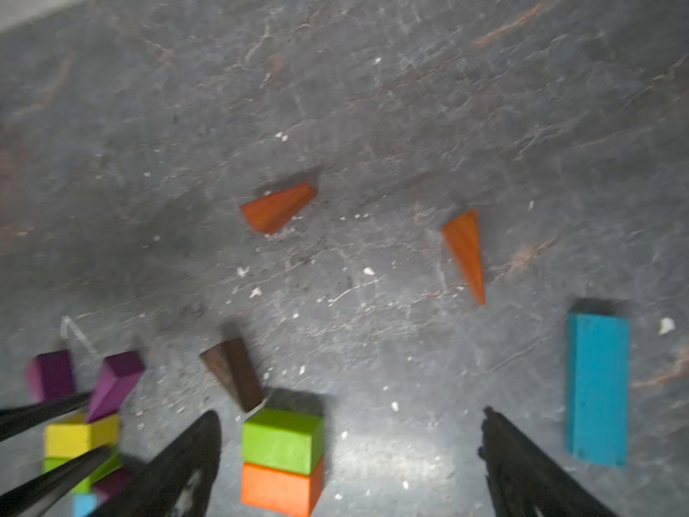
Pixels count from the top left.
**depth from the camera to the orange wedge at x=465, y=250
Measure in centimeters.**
around 20.0 cm

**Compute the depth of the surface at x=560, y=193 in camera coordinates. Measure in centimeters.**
around 20.9 cm

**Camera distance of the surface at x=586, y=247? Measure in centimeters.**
around 20.2 cm

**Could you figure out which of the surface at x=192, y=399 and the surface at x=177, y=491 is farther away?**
the surface at x=192, y=399

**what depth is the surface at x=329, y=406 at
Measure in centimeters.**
around 25.0 cm

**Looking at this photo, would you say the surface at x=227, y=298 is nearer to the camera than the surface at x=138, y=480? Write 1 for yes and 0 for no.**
0

